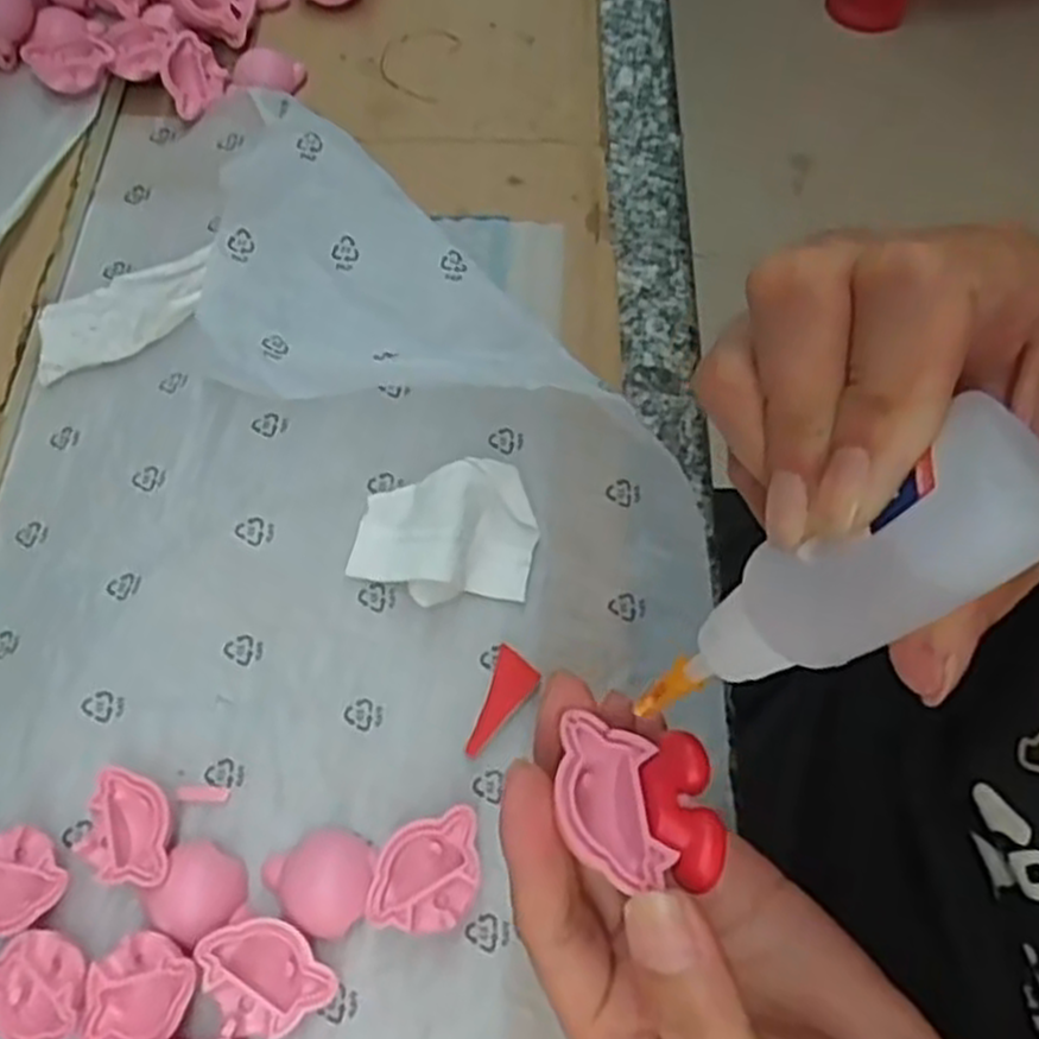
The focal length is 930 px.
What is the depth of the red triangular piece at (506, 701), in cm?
29.0
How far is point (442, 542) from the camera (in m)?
0.299
